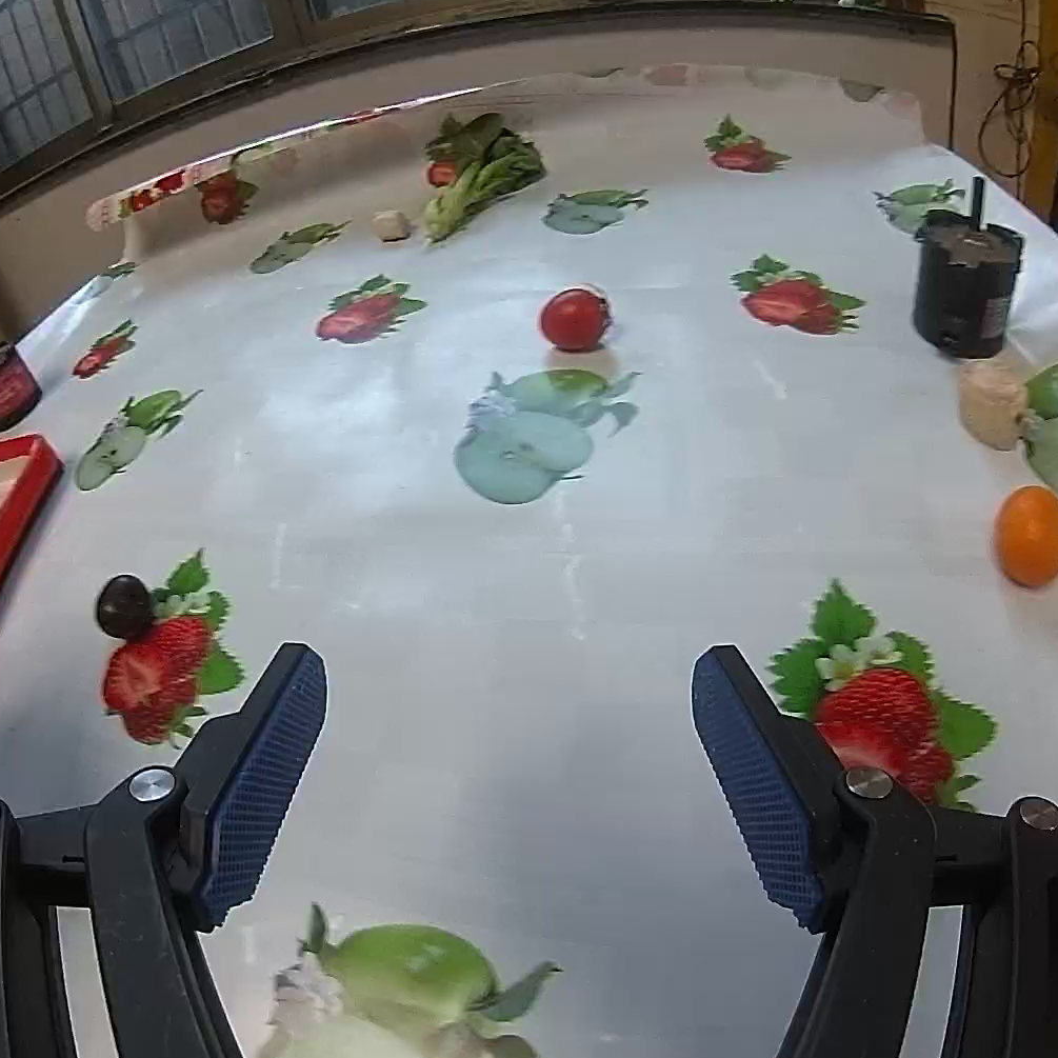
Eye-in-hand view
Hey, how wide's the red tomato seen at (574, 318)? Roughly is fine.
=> Probably around 4 centimeters.
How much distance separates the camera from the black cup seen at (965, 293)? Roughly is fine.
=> 25 centimeters, roughly.
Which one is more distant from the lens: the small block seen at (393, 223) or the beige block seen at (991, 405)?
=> The small block.
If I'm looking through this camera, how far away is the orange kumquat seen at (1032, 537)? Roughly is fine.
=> The camera is 17 centimeters from the orange kumquat seen at (1032, 537).
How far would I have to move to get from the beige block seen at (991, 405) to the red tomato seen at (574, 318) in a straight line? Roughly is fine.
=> They're about 21 centimeters apart.
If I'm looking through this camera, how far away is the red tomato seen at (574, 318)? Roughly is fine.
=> Approximately 32 centimeters.
